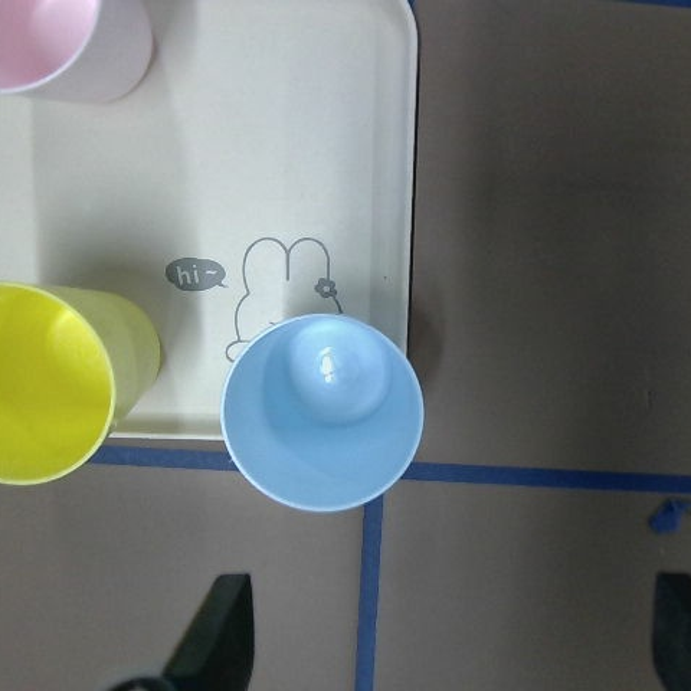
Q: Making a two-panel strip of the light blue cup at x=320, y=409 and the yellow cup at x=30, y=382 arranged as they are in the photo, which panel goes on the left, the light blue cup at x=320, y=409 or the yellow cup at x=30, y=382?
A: the yellow cup
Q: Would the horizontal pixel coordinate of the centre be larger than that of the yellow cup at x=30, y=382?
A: yes
